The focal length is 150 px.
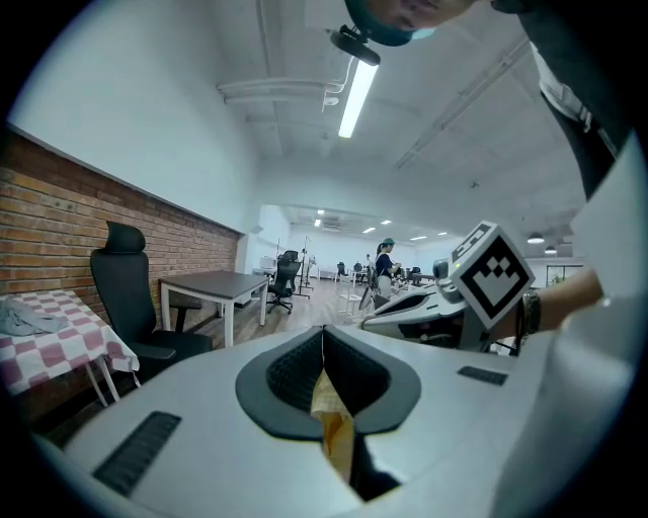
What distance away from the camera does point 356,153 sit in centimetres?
279.7

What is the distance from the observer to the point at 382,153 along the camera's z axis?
2671mm

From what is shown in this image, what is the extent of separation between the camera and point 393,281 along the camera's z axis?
2537 mm

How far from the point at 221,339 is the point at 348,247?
14.331ft

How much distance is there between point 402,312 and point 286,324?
8.134 ft

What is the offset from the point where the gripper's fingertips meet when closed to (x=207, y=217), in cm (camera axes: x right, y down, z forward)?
(-127.1, -46.2, 134.4)

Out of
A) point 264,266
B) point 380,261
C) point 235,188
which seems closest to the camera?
point 235,188

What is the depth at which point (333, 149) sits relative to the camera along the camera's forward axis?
8.969ft

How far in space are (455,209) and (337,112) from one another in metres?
3.65

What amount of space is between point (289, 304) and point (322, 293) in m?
1.90

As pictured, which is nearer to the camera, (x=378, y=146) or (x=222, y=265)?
(x=222, y=265)

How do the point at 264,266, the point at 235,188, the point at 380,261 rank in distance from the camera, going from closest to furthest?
the point at 235,188
the point at 380,261
the point at 264,266

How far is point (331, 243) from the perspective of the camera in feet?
16.67

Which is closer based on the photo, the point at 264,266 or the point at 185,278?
the point at 185,278

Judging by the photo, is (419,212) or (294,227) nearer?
(419,212)

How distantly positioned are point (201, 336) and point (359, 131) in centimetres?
339.4

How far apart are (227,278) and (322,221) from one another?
3794 millimetres

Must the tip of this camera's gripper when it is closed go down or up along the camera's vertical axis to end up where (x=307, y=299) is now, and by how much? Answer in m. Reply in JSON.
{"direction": "down", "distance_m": 1.181}

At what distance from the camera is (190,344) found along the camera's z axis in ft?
2.36

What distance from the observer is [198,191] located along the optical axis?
1.24m

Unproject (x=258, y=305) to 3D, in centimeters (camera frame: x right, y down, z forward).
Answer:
(-127.7, 107.3, 295.5)

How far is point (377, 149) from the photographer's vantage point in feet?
8.46

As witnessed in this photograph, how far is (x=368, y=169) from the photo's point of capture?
294.5 cm

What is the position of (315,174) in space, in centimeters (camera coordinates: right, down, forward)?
(-9.6, -158.6, 285.1)

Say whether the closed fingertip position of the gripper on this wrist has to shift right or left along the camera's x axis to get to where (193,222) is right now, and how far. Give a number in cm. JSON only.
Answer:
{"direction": "left", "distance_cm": 140.9}

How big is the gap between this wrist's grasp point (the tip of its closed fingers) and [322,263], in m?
4.99

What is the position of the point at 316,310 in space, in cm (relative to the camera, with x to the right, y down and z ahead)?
(-8.4, 123.4, 320.0)
